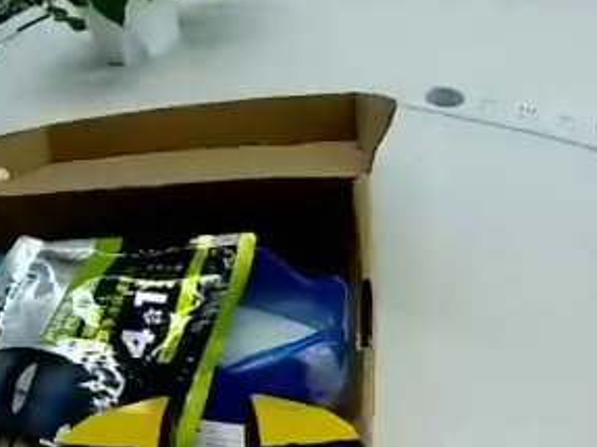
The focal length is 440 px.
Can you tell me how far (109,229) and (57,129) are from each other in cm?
20.1

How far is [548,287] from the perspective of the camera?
0.810ft

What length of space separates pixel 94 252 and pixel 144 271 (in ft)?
0.13

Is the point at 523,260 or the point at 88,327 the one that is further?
the point at 523,260

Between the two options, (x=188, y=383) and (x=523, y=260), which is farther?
(x=523, y=260)

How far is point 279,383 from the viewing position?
0.535 feet

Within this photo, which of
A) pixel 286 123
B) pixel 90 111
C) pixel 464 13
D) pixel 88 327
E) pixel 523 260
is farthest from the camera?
pixel 464 13

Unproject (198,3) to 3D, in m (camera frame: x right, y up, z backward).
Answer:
(-0.188, 0.451, -0.797)

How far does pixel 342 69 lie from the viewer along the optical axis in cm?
47.9

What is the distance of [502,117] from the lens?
0.38 metres

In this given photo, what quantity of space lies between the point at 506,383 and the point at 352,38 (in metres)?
0.47

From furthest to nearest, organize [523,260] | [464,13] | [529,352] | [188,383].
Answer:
[464,13] > [523,260] > [529,352] > [188,383]

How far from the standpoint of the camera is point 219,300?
18.1 cm

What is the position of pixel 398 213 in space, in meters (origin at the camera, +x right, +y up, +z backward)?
(0.072, 0.007, -0.310)

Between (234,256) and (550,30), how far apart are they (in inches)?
23.33

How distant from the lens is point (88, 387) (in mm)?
159

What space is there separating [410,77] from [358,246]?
0.33 meters

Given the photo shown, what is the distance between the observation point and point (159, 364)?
16.1 cm

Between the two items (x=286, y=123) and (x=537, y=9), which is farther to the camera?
(x=537, y=9)

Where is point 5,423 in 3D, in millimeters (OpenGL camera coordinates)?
(-126, -94, -150)

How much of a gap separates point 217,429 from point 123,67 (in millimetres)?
596

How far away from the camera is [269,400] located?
0.369 feet

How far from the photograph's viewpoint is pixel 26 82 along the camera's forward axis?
26.07 inches
